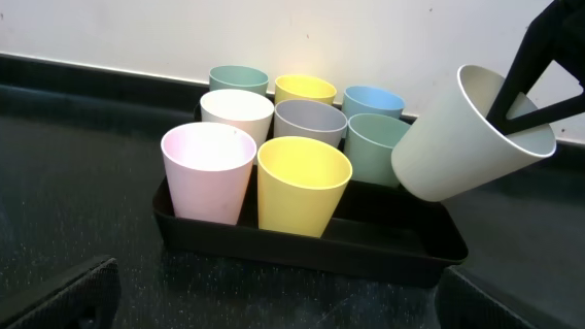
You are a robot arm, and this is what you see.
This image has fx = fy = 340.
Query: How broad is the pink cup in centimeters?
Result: 6.5 centimetres
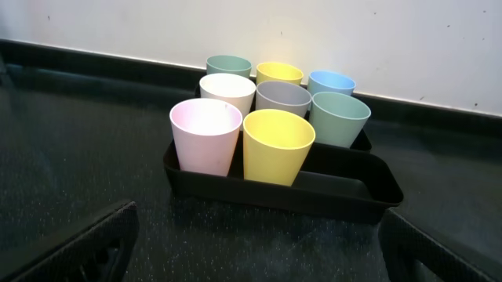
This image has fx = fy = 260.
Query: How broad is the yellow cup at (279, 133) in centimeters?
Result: 6.6 centimetres
